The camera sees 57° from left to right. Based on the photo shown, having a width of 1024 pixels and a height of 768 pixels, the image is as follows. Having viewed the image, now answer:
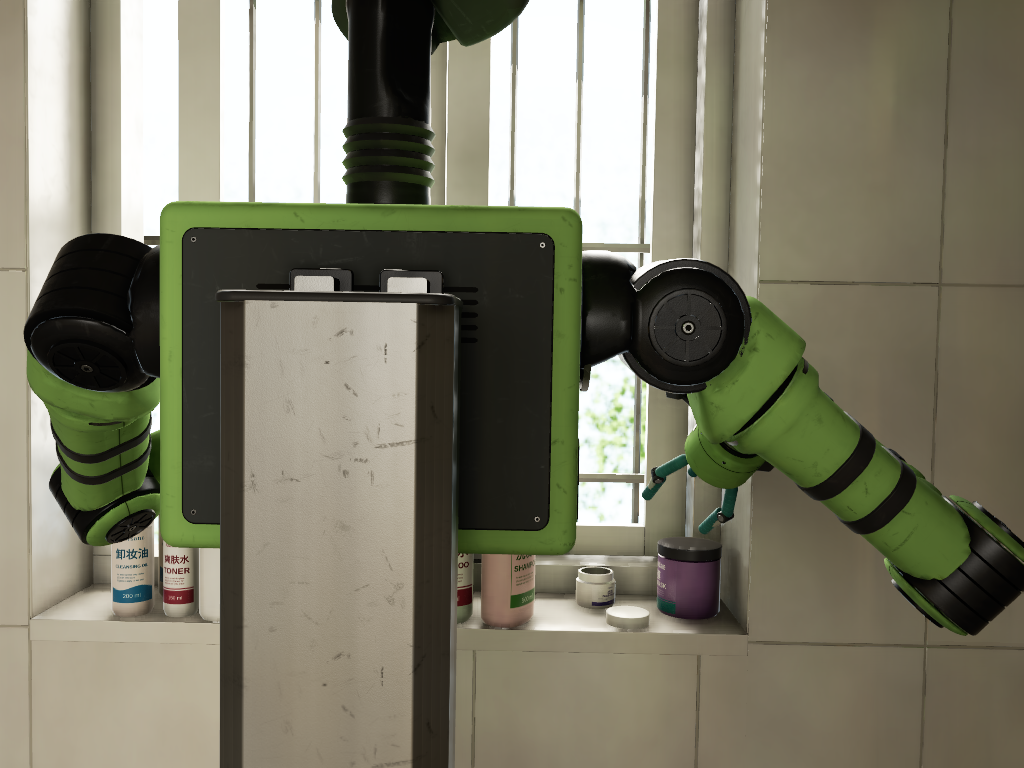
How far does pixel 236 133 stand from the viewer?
9.559ft

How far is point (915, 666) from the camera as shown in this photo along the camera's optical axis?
117.8 cm

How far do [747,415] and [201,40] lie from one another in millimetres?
1028

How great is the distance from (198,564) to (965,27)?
117.0cm

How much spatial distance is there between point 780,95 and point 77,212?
0.94 metres

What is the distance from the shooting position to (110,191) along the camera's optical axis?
133.2 cm

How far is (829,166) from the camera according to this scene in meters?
1.15

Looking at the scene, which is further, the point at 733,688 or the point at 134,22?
the point at 134,22

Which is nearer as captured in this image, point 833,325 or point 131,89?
point 833,325

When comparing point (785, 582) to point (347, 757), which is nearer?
point (347, 757)

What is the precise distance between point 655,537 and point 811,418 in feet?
2.47

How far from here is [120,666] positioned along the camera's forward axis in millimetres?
1192

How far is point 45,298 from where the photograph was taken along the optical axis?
2.167 feet

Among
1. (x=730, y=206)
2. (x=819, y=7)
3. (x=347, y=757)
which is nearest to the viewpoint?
(x=347, y=757)

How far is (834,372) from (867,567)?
0.25 metres

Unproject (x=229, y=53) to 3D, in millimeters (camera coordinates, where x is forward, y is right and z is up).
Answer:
(2902, -871, 1019)

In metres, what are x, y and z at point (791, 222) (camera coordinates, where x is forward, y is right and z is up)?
(1.152, 0.342, 0.198)

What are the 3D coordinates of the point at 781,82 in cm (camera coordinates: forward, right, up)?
(114.4, 32.8, 36.7)

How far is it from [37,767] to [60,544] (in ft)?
0.92

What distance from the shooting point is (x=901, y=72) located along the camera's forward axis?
1141 millimetres

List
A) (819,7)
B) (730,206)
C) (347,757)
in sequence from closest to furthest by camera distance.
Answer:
(347,757)
(819,7)
(730,206)

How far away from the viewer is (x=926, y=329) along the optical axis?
1.16 metres

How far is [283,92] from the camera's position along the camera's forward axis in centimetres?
290.5
